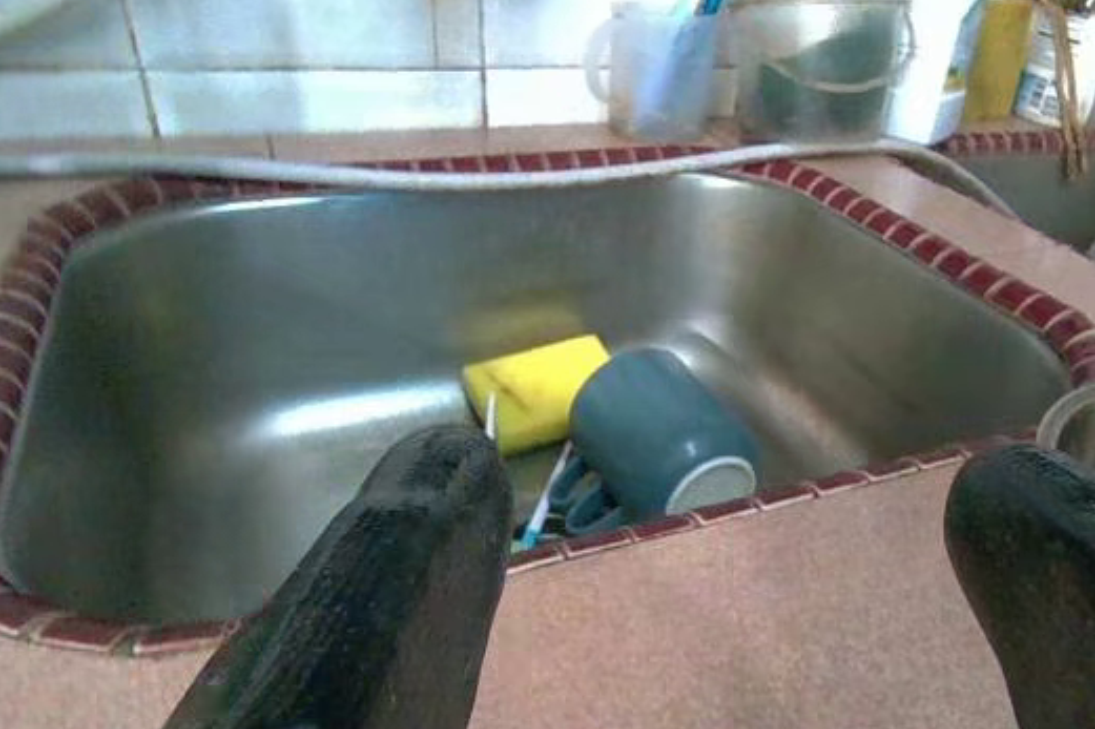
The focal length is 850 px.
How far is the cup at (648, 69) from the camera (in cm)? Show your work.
Physical size ≈ 7.5 cm
Endpoints: (642, 136), (654, 10)
Size in pixels = sqrt((654 - 642)^2 + (136 - 10)^2) = 127 px
Distance = focal length * physical size / size in pixels = 850 * 7.5 / 127 = 50.2 cm
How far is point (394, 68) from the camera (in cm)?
52.2
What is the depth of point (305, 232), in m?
0.460
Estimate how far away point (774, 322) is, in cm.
56.4
